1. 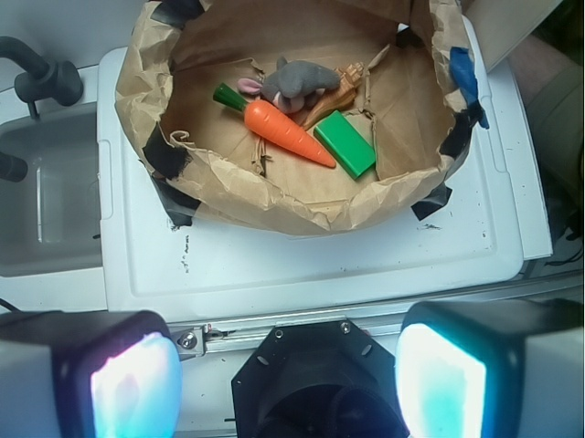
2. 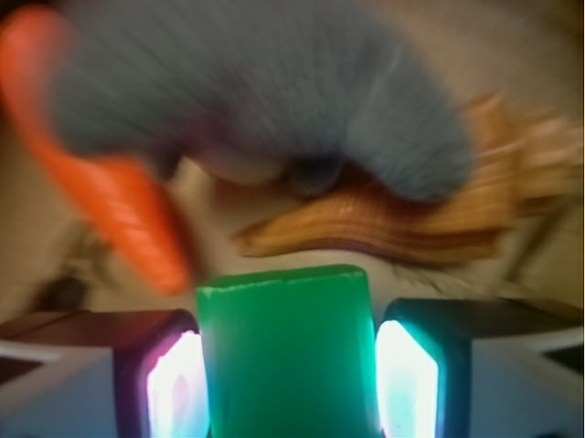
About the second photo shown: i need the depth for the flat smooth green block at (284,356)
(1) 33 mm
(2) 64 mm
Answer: 2
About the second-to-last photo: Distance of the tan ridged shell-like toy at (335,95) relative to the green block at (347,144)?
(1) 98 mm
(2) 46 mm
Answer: 2
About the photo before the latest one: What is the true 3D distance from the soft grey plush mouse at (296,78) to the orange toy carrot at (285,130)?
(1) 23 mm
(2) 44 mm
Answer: 2
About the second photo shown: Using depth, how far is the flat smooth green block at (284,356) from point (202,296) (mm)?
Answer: 22 mm.
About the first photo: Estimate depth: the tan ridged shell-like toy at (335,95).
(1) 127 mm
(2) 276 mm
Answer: 2
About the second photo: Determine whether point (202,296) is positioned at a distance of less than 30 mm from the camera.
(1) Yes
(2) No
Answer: 2
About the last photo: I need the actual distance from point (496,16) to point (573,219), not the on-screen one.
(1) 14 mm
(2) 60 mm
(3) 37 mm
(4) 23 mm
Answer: 2
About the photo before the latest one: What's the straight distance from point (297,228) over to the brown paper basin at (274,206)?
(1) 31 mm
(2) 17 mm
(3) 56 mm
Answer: 2
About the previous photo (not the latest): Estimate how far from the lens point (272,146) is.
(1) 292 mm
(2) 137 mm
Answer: 1
